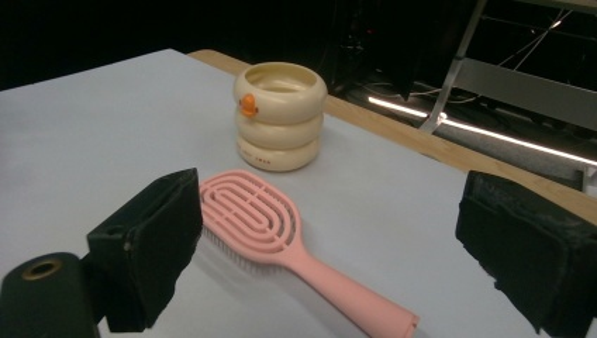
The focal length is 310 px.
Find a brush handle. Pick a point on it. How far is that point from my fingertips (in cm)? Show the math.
Where the fingertips would meet: pixel (322, 186), depth ≈ 11.2 cm
Brush handle: pixel (382, 318), depth ≈ 20.3 cm
Forward = object depth - fingertip depth = 20.3 - 11.2 = 9.1 cm
Right of the fingertips ≈ 4.7 cm
Down from the fingertips ≈ 9.4 cm
Distance = sqrt(forward^2 + right^2 + down^2) = sqrt(9.1^2 + 4.7^2 + 9.4^2) = 13.9 cm
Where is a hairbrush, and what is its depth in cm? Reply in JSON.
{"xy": [251, 217], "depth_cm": 26.4}
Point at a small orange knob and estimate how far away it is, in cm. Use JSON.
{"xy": [249, 109], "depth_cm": 30.4}
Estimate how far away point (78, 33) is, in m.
0.632
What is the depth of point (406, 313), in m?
0.204
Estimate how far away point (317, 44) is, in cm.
157.7
